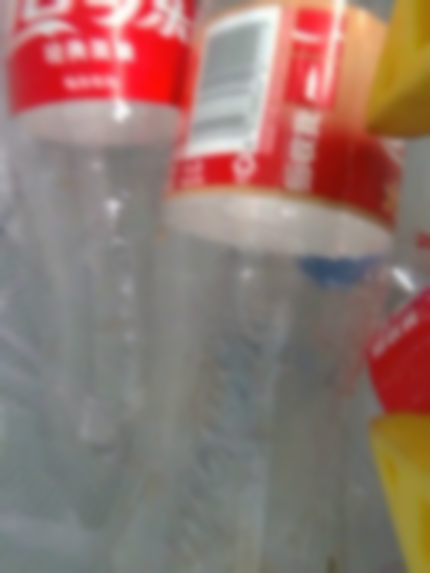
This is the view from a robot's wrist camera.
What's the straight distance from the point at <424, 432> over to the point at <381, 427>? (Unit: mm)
8 mm
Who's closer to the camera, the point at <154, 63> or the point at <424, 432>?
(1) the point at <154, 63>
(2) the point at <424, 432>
2
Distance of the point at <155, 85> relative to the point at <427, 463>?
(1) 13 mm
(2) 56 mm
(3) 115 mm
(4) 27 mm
3
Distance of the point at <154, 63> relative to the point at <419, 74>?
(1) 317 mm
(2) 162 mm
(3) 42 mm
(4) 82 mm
4
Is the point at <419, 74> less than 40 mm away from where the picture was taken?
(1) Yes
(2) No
2
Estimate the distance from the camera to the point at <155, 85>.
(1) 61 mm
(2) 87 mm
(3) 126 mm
3
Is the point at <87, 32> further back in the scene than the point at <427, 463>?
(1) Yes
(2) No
1
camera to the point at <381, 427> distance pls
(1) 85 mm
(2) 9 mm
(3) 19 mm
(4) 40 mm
1
